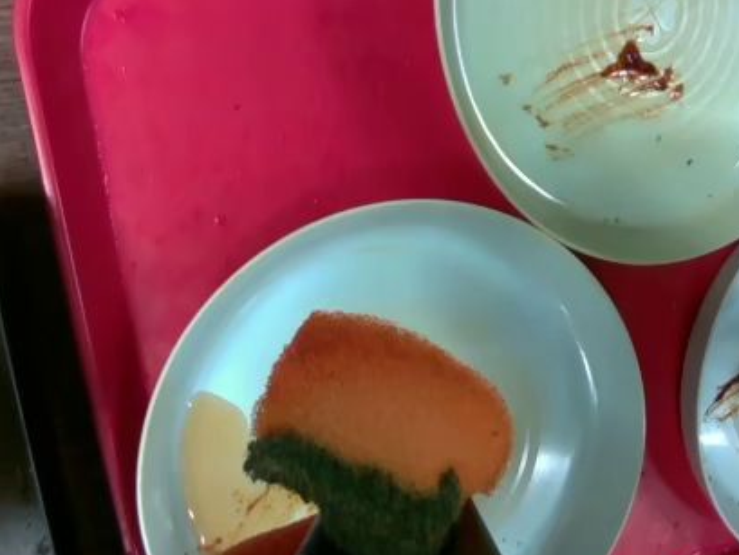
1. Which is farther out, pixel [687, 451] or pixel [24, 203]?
pixel [687, 451]
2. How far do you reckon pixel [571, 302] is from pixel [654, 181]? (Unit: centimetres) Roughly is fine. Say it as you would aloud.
six centimetres
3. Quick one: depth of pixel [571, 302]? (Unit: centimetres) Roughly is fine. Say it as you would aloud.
twenty-two centimetres
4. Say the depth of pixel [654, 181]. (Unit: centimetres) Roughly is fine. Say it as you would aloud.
twenty-three centimetres
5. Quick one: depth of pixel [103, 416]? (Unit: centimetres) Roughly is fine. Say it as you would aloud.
nineteen centimetres
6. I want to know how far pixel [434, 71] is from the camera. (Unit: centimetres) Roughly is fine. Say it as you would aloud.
twenty-one centimetres
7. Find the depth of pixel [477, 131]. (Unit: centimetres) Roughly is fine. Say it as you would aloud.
twenty-one centimetres
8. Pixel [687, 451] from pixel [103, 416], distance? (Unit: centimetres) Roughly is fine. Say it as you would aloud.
twenty-four centimetres
